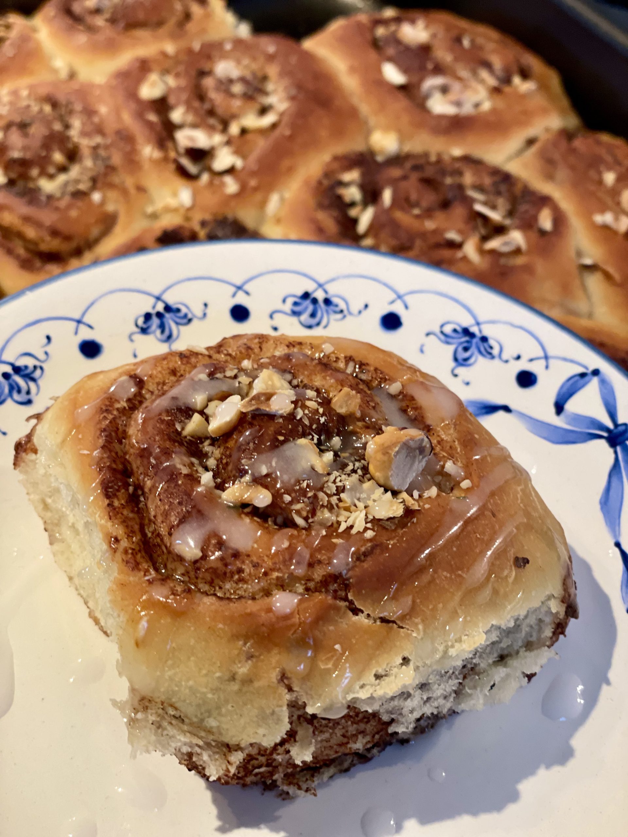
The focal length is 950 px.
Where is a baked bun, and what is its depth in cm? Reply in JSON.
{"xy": [295, 552], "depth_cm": 15.4}
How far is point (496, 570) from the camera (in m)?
0.16
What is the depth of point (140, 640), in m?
0.15
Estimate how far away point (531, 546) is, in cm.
16.3
